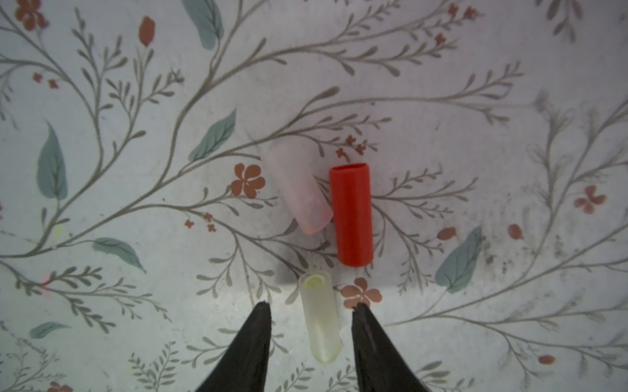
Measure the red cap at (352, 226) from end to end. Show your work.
Actual size ≈ 3.9 cm
Endpoints: (349, 165), (354, 266)
Size in pixels = √((354 - 349)² + (266 - 165)²) = 101 px
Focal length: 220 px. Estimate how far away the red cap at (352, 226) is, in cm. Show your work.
Depth = focal length × actual size / size in pixels = 220 × 3.9 / 101 = 8.5 cm
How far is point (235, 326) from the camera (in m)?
0.12
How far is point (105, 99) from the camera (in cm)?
9.4
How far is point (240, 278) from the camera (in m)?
0.11
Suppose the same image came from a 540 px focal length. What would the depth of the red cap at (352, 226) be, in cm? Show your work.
Depth = focal length × actual size / size in pixels = 540 × 3.9 / 101 = 20.9 cm
